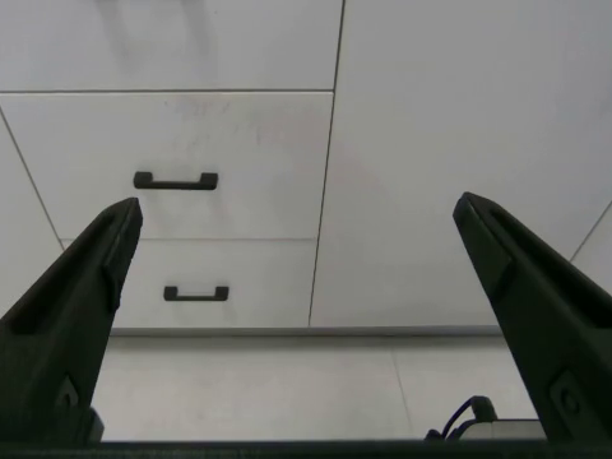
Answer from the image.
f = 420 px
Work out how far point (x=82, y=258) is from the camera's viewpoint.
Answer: 9.5 cm
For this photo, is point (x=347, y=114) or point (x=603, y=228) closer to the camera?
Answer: point (x=347, y=114)
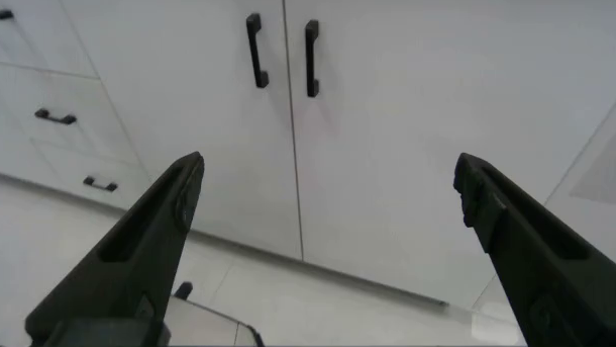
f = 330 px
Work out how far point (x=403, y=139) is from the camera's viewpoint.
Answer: 48.4 cm
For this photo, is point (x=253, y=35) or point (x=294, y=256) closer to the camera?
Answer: point (x=253, y=35)
